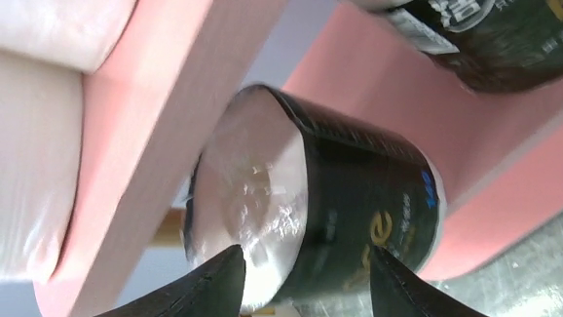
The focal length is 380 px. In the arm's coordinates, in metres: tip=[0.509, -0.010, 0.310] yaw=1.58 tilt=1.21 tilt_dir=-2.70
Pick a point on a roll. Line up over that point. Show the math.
Roll: pixel (40, 93)
Spot straight below the gripper: (305, 256)
Error right in the image ≈ -0.045 m
Error up in the image ≈ 0.056 m
Image right, in the arm's axes = (cos(yaw), sin(yaw)) = (cos(1.58), sin(1.58)) = (-0.009, 1.000)
Image up, in the arm's axes = (-sin(yaw), cos(yaw)) = (-1.000, -0.009)
Move = error right × image right + error up × image up = -0.045 × (-0.009, 1.000) + 0.056 × (-1.000, -0.009) = (-0.056, -0.046) m
New position = tip + move = (0.509, -0.010) + (-0.056, -0.046) = (0.453, -0.056) m
Length of the move = √((-0.056)² + (-0.046)²) = 0.072 m
Lined up already (within 0.02 m)? 0.072 ≥ 0.02, so no
